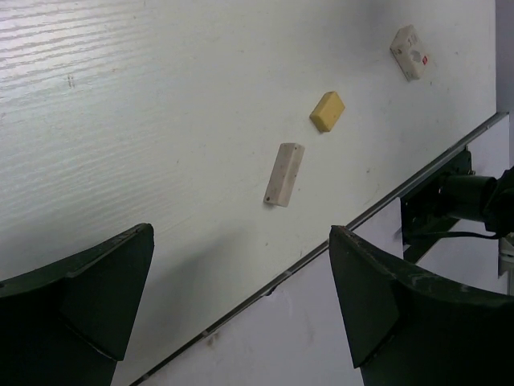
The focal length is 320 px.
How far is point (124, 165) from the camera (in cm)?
20.4
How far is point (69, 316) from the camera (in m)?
0.082
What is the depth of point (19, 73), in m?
0.166
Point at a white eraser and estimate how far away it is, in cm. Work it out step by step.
Pixel: (407, 48)
Edges: (398, 31), (421, 75)
Apparent size = sqrt((421 - 398)^2 + (75 - 31)^2) = 50 px
Actual size: about 5.8 cm
Distance = focal length * actual size / apparent size = 320 * 5.8 / 50 = 37.1 cm
